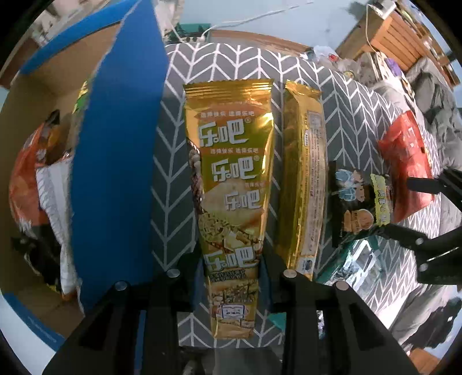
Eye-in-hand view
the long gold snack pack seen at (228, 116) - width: 3.2 cm
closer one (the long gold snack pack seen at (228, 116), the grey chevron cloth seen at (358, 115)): The long gold snack pack
